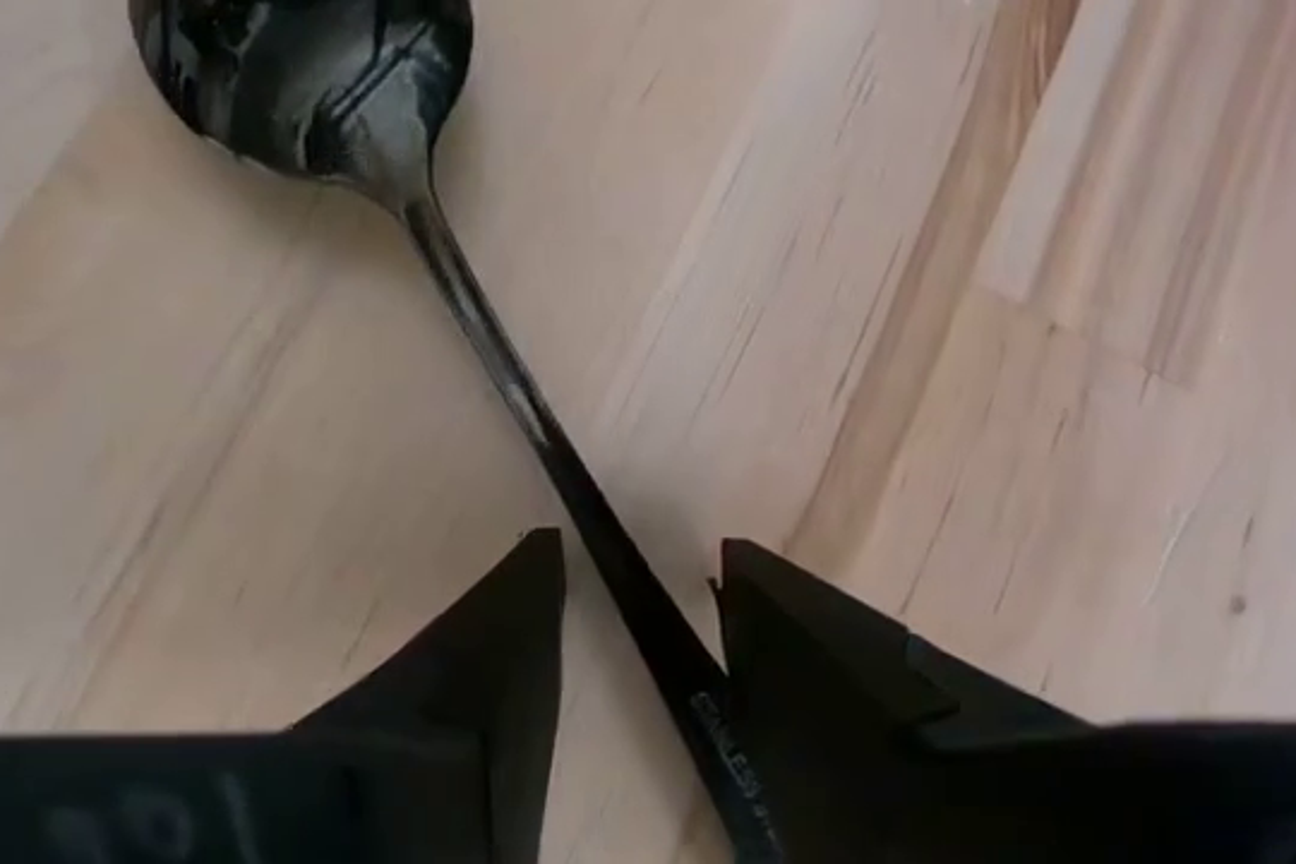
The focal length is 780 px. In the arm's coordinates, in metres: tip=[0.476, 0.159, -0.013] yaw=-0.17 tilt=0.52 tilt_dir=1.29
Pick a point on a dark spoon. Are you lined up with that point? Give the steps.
Dark spoon: at (318, 82)
Going straight down, the gripper lands at: (652, 563)
Offset right in the picture ≈ -0.041 m
Offset up in the picture ≈ 0.052 m
Picture right, in the arm's axes = (cos(yaw), sin(yaw)) = (cos(-0.17), sin(-0.17)) = (0.986, -0.169)
Picture up, in the arm's axes = (-sin(yaw), cos(yaw)) = (0.169, 0.986)
Move = offset right * picture right + offset up * picture up = -0.041 * (0.986, -0.169) + 0.052 * (0.169, 0.986) = (-0.032, 0.058) m
New position = tip + move = (0.476, 0.159) + (-0.032, 0.058) = (0.444, 0.217) m
Length of the move = sqrt((-0.032)^2 + 0.058^2) = 0.066 m
Lined up (within 0.02 m)? 0.066 >= 0.02, so no
